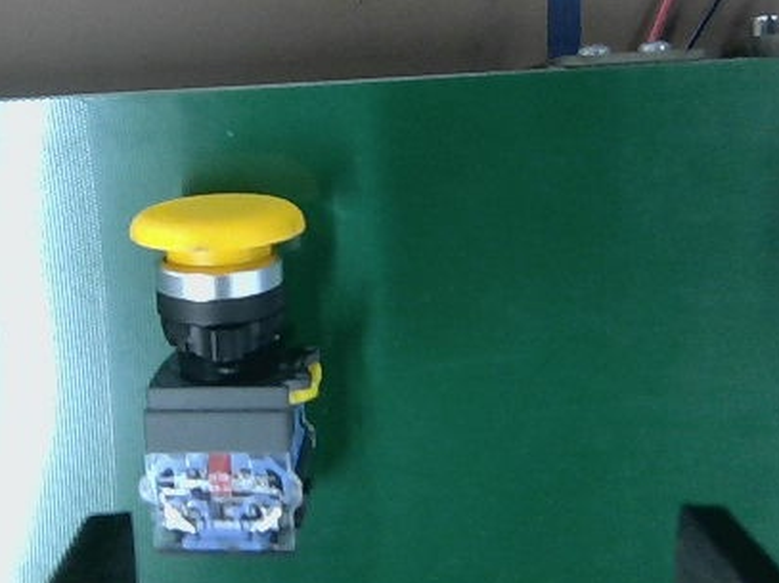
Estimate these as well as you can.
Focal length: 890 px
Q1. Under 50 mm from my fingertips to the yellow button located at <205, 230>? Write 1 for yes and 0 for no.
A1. 0

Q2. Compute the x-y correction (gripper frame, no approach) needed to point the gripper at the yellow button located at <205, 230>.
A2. left 41 mm, then up 48 mm

